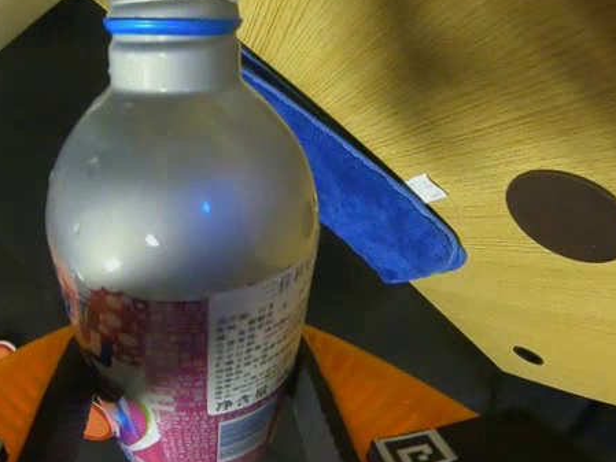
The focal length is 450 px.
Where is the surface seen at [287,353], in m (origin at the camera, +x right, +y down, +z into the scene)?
(-0.004, 0.037, 0.114)

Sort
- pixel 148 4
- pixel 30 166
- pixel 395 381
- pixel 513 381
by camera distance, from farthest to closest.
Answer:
pixel 513 381 → pixel 30 166 → pixel 395 381 → pixel 148 4

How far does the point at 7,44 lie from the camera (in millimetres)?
396

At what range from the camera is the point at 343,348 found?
0.453 feet

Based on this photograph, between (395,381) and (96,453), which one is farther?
(96,453)

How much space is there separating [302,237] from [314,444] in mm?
65

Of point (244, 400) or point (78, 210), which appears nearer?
point (78, 210)

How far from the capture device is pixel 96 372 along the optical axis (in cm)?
10.3

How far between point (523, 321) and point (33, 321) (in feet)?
1.857

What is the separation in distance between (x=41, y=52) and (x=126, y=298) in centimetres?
52.1

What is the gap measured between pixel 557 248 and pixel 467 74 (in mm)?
182

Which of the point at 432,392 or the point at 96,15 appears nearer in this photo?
the point at 432,392

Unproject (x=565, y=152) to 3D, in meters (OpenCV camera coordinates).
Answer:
(0.159, -0.042, 0.228)

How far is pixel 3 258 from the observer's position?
39.2 centimetres

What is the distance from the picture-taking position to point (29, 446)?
0.237 ft

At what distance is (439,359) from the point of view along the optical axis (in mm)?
626

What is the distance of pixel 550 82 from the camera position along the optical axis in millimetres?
193

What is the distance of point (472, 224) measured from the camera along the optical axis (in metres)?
0.377

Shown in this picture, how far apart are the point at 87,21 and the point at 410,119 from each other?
0.444 meters

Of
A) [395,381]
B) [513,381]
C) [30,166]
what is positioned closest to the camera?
[395,381]

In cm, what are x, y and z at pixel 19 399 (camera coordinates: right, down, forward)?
(-6.7, 5.3, 8.7)

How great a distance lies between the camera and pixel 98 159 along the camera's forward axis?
7.5 cm

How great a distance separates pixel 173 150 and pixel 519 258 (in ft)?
1.230
